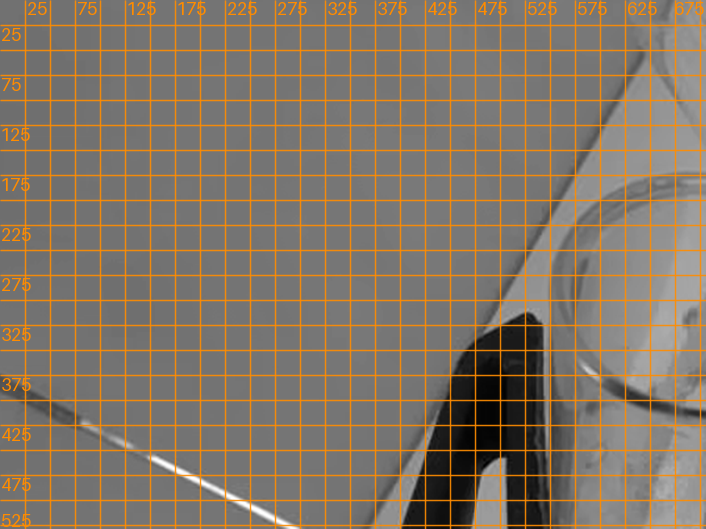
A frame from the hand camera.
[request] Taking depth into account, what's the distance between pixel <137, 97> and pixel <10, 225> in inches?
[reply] 2.5 inches.
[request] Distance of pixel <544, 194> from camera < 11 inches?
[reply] No.
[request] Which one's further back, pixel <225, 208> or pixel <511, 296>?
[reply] Pixel <511, 296>.
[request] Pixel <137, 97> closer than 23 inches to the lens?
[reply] Yes.
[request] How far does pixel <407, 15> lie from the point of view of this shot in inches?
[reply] 19.9 inches.
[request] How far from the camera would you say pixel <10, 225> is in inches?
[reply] 17.0 inches.
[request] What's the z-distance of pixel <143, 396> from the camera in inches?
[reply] 18.6 inches.
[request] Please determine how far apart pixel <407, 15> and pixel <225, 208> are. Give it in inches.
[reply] 4.4 inches.
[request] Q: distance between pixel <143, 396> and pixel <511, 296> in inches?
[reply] 7.3 inches.
